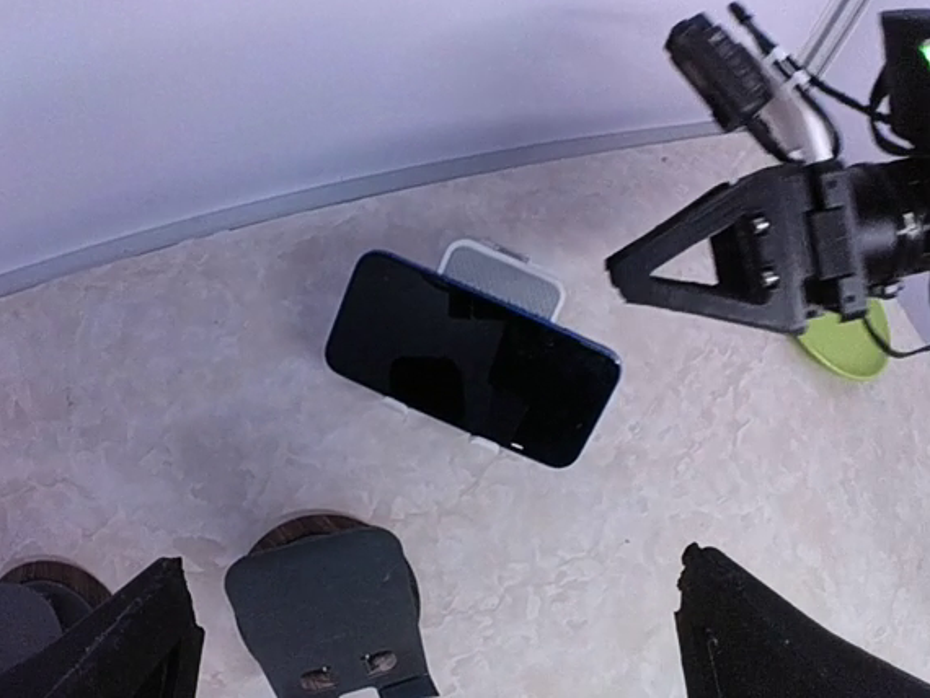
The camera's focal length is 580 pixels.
Input: Compute the distance from the fingertips to the phone @ (418, 338). Measure in millimetres. Use a full sentence.
Output: The straight-line distance between the gripper tips and the phone @ (418, 338) is 201 mm.
